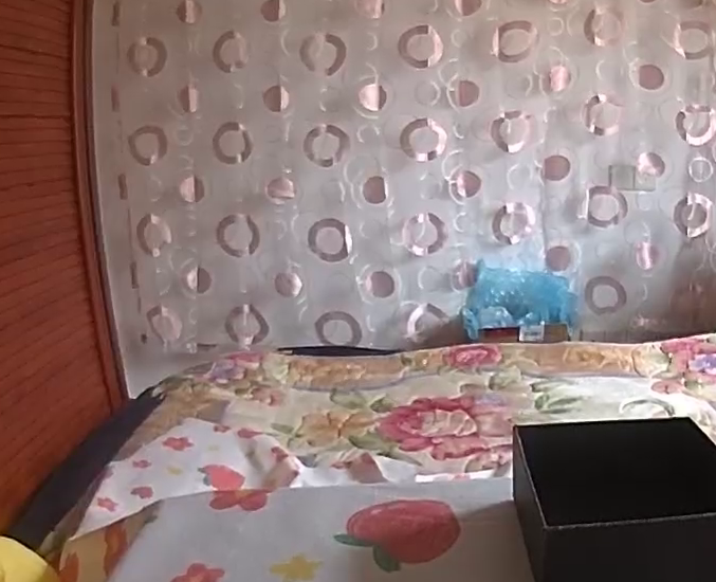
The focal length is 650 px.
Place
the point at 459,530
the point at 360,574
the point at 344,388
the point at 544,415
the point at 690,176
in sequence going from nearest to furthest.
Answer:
the point at 360,574 → the point at 459,530 → the point at 544,415 → the point at 344,388 → the point at 690,176

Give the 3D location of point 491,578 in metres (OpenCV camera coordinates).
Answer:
(0.074, 0.164, 0.341)

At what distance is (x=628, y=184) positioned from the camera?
6.793ft

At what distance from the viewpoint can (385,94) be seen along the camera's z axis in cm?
210.6

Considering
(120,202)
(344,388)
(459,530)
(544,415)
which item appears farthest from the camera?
(120,202)

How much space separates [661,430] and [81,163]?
1.226 m

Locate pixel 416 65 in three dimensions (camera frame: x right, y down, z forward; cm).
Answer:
(16.0, -75.7, 208.1)

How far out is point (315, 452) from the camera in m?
1.130

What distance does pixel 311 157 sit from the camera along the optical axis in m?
2.164

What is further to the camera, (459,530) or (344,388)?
(344,388)

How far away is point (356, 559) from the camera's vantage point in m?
0.376

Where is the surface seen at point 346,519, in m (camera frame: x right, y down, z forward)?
(-0.011, 0.153, 0.424)

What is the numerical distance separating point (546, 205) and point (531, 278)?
0.849ft

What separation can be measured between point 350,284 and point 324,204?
0.287m

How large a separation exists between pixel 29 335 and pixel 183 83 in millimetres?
1337

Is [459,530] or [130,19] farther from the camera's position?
[130,19]

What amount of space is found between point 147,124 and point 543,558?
2.192 meters

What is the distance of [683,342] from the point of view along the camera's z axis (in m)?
1.445

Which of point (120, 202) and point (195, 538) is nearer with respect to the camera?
point (195, 538)

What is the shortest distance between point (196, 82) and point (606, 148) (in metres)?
1.403

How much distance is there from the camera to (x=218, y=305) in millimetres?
2286

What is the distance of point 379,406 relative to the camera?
1.319 meters

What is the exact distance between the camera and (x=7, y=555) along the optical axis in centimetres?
55.3
